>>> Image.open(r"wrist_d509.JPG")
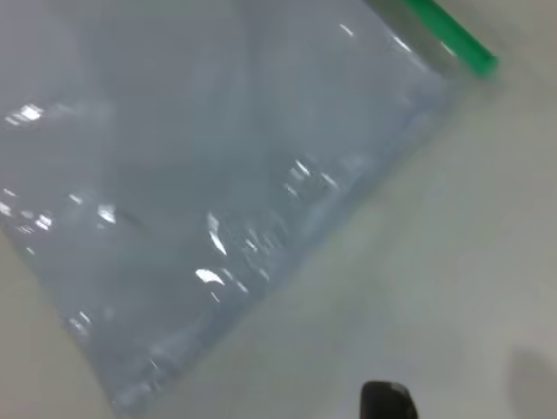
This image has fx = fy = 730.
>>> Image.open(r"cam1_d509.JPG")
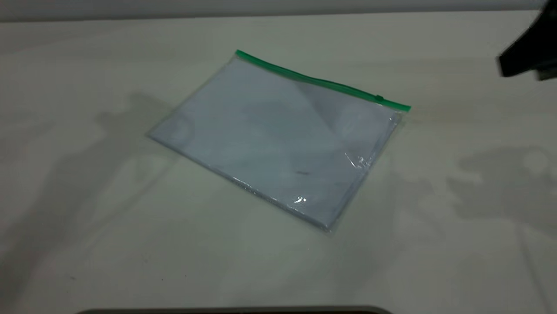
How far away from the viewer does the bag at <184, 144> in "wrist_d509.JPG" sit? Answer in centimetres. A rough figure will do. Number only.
36

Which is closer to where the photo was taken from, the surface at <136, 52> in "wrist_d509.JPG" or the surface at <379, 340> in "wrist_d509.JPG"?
surface at <379, 340> in "wrist_d509.JPG"

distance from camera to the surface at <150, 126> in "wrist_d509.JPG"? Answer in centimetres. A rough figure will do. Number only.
37

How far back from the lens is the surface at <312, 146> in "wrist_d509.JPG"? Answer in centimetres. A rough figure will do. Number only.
34

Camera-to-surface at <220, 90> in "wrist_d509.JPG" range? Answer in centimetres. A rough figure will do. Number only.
36

